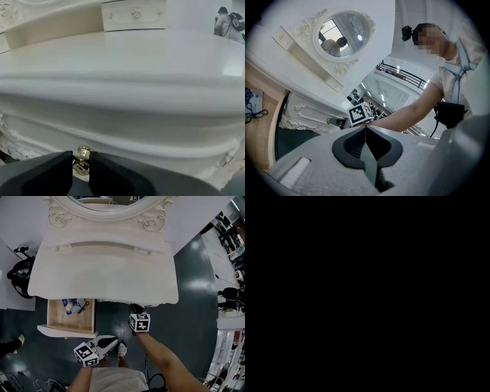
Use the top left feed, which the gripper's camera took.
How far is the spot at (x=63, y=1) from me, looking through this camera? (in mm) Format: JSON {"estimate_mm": 323}
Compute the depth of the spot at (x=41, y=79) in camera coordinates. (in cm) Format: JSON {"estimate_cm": 6.4}
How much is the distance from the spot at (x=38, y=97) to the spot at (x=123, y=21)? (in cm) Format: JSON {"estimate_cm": 30.5}
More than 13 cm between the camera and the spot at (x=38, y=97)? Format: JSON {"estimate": false}
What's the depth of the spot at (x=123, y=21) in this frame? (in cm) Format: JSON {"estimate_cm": 28.8}
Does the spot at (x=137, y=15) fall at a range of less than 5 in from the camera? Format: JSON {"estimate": false}
